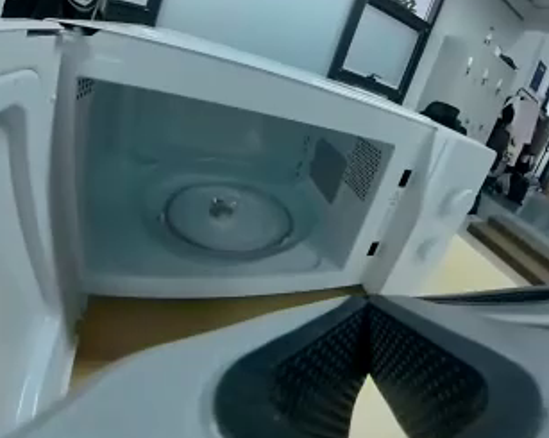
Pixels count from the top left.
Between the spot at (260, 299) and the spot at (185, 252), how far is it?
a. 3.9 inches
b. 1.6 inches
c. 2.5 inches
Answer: a.
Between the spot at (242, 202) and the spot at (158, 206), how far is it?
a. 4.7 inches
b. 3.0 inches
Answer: a.
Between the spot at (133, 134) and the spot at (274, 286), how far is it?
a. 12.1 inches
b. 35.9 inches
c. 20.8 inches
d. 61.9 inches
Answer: a.
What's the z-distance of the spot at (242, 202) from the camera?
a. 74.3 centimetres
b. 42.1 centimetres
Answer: b.
